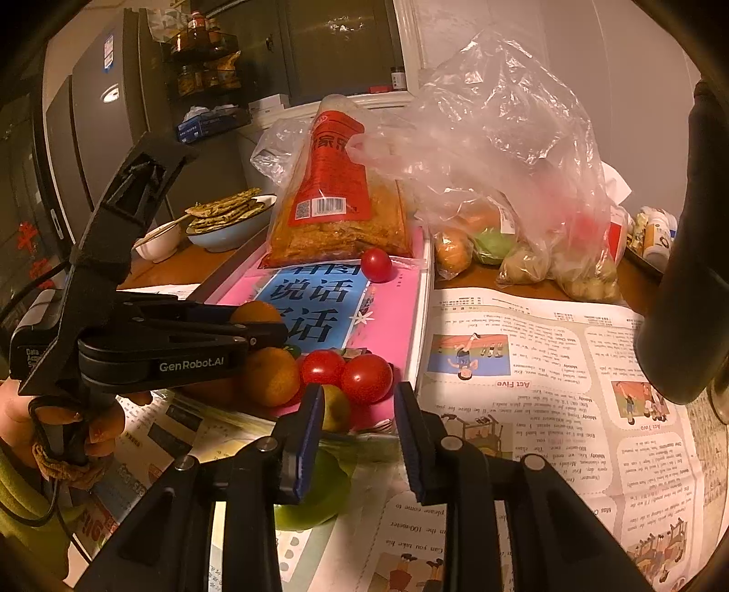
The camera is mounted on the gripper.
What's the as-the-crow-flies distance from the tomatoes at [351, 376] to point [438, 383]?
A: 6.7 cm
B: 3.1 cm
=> A
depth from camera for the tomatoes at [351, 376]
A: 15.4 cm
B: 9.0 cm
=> A
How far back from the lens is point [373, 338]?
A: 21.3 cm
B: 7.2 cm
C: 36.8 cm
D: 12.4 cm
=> A
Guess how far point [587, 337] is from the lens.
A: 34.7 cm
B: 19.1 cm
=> B
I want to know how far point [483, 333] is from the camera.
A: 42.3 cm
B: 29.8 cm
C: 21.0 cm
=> C
